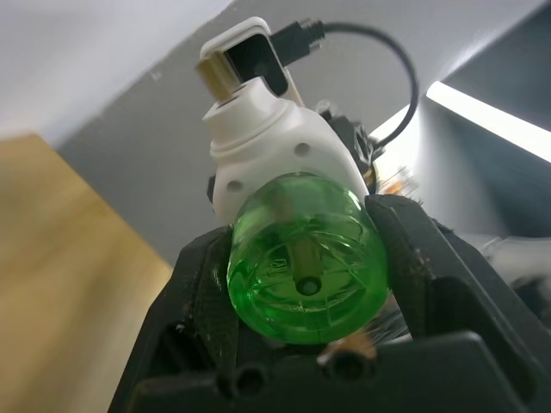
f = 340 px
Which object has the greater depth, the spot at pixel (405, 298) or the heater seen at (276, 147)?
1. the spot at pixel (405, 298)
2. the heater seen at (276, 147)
2
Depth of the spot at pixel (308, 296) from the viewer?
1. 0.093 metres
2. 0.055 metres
1
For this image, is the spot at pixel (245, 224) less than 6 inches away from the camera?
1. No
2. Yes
2
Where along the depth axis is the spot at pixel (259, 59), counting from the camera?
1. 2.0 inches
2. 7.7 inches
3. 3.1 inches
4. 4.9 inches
2
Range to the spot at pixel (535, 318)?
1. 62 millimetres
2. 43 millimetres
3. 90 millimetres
1
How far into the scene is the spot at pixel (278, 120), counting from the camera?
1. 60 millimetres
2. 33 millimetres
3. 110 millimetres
3
